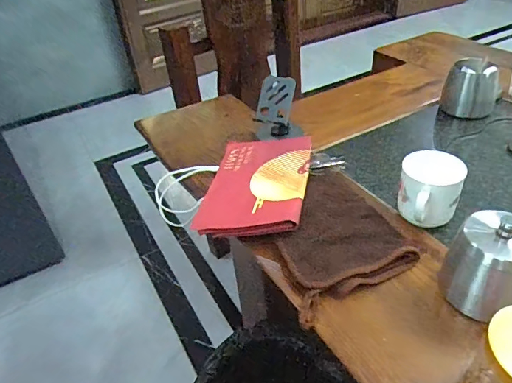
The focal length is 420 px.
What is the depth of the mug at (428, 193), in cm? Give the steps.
Endpoints: (430, 149), (430, 228)
Actual size: about 10.0 cm
Apparent size = 228 - 149 = 79 px
Distance from the camera = focal length * actual size / apparent size = 420 * 10.0 / 79 = 53.2 cm
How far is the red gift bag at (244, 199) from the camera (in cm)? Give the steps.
Endpoints: (193, 217), (300, 217)
Actual size: about 15.7 cm
Apparent size = 300 - 193 = 107 px
Distance from the camera = focal length * actual size / apparent size = 420 * 15.7 / 107 = 61.6 cm
